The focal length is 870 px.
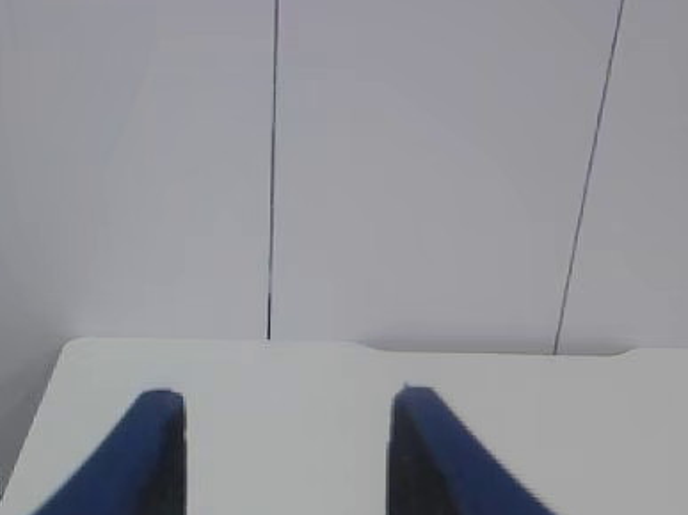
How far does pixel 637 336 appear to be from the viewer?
1275mm

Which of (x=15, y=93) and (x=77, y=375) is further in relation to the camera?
(x=77, y=375)

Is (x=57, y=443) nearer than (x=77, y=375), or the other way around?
(x=57, y=443)

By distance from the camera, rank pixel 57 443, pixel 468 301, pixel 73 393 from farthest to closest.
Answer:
pixel 468 301 > pixel 73 393 > pixel 57 443

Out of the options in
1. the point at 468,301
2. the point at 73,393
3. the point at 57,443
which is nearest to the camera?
the point at 57,443

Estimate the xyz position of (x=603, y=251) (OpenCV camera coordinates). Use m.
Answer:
(0.344, -0.009, 1.204)

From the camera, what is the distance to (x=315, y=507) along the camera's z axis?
95.2 centimetres

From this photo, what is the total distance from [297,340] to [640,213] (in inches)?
19.18

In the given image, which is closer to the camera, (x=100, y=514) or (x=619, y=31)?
(x=100, y=514)

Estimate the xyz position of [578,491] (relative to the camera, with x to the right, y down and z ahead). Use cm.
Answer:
(25.7, 25.7, 100.9)

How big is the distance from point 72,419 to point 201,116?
1.333 feet

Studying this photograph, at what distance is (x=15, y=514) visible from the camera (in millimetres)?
911

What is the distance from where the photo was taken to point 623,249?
1205 millimetres

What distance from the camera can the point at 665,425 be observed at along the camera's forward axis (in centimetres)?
112.8

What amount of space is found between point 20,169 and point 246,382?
401 millimetres

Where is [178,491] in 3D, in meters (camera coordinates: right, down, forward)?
(-0.021, 0.030, 0.111)

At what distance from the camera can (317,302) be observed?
3.979 ft

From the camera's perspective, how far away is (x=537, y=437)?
42.89 inches

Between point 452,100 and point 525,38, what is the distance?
0.110 meters

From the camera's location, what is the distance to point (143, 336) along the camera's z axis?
1.221m

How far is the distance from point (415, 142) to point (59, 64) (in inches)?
17.61

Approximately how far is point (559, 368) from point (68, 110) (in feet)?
2.407

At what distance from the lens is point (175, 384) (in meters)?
1.137
